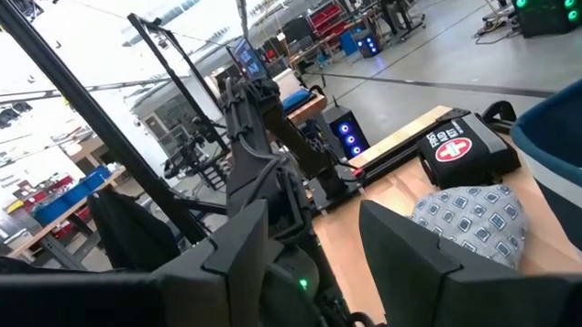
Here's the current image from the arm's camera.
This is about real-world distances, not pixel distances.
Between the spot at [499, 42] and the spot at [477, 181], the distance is twelve feet.
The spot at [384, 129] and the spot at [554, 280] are ten feet apart.
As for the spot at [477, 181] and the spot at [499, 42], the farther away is the spot at [499, 42].
